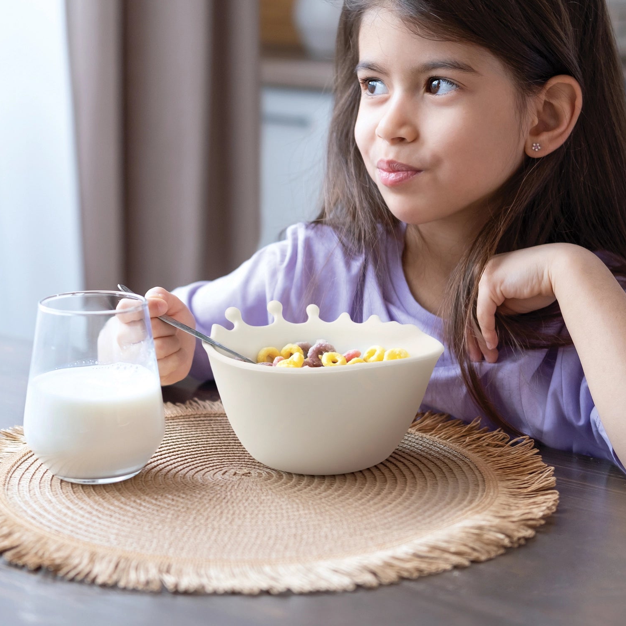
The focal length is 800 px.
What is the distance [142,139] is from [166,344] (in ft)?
4.58

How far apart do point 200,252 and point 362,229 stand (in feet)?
4.06

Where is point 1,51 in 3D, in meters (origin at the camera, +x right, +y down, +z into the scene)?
(-0.73, -0.61, 1.86)

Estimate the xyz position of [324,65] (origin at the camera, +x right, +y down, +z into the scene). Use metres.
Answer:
(0.04, -0.86, 2.77)

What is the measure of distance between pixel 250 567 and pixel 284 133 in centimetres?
264

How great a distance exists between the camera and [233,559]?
0.55m

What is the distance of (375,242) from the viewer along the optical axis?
1178mm

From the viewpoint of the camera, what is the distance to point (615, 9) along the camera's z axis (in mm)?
2314

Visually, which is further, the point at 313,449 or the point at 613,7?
the point at 613,7

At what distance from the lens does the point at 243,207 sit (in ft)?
8.15

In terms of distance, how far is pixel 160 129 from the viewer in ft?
7.26

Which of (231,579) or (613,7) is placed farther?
(613,7)

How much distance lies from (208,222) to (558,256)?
67.5 inches

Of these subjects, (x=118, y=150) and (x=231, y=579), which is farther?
(x=118, y=150)

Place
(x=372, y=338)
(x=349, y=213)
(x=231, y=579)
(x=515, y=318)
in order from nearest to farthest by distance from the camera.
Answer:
1. (x=231, y=579)
2. (x=372, y=338)
3. (x=515, y=318)
4. (x=349, y=213)

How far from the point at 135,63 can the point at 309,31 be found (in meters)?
0.90

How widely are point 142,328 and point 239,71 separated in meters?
1.87

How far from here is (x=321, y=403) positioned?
68 centimetres

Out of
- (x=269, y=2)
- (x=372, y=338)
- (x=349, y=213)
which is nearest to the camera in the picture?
(x=372, y=338)

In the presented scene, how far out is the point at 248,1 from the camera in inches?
91.8

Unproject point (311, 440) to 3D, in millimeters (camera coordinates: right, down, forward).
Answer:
(-1, 111, 691)

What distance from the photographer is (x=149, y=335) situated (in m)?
0.69

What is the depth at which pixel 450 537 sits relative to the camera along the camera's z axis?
1.93 ft
